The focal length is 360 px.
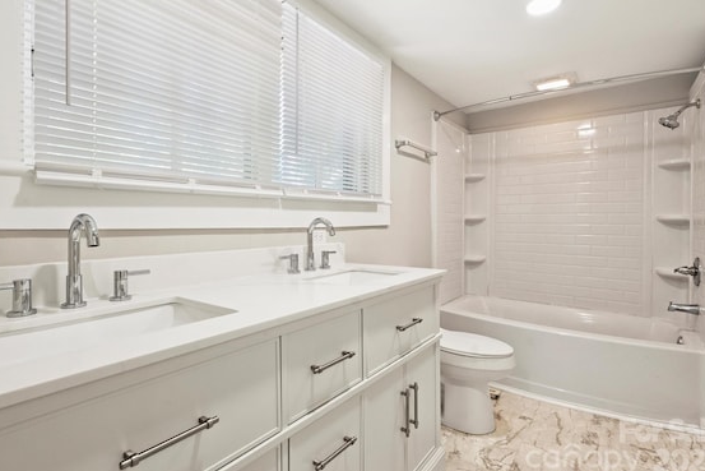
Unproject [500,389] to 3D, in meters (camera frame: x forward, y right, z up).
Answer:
(2.67, 1.06, -1.10)

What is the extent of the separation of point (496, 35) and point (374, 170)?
1.07 m

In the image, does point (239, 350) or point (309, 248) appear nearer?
point (239, 350)

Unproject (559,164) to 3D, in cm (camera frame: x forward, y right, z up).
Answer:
(327, 184, 64)

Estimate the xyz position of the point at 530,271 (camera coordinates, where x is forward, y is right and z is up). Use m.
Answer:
(3.44, 1.66, -0.33)

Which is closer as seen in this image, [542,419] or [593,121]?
[542,419]

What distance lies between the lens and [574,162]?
10.5ft

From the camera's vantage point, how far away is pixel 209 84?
134cm

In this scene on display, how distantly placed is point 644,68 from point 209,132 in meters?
3.08

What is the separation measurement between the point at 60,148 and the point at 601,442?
9.11ft

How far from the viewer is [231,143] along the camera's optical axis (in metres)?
1.41

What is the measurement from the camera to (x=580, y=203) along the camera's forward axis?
3.20 m

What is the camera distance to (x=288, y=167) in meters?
1.67

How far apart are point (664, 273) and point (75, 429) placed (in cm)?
359

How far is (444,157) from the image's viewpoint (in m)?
3.20

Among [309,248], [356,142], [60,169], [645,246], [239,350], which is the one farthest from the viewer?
[645,246]

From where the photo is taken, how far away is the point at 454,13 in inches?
75.4

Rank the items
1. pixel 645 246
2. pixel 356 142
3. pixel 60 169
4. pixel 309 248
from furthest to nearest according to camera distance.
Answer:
pixel 645 246 > pixel 356 142 > pixel 309 248 > pixel 60 169

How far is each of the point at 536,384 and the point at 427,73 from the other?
2.35 meters

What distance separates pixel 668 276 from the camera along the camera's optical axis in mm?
2839

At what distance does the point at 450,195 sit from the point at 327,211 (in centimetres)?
178

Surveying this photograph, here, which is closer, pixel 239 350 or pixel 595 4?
pixel 239 350

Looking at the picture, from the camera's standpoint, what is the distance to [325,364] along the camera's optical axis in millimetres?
1019
